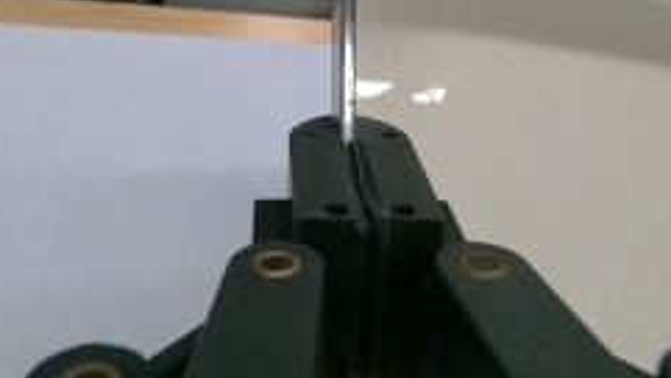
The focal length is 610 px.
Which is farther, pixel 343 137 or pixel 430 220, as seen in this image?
pixel 343 137

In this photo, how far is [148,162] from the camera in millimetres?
293

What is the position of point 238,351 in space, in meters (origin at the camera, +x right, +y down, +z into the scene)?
(-0.010, 0.016, 0.059)

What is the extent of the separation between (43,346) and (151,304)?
0.133ft

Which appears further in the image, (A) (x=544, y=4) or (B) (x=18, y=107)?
(B) (x=18, y=107)

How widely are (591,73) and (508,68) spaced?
0.032 meters

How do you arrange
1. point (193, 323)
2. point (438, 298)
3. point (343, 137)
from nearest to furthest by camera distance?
1. point (438, 298)
2. point (343, 137)
3. point (193, 323)

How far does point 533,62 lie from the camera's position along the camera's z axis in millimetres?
197

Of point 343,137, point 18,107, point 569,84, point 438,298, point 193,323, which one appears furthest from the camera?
point 18,107

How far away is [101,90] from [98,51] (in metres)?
0.045

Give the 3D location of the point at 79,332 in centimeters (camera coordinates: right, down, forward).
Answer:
(-9.0, 5.0, 21.0)

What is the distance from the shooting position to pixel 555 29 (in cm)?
20.5

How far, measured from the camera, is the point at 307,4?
2193mm

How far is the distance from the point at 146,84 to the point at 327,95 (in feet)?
0.384

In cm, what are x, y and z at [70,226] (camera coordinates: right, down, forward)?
(-11.0, 1.6, 24.6)

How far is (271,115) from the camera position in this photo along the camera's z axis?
35.9 centimetres

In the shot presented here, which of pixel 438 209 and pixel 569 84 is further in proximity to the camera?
pixel 569 84

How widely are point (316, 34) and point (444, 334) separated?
0.465 m

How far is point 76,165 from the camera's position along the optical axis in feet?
0.904

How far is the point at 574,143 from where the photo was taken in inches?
7.60

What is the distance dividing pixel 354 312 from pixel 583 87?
0.486 ft

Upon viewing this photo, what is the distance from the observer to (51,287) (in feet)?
0.722

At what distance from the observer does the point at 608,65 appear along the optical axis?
0.683 feet
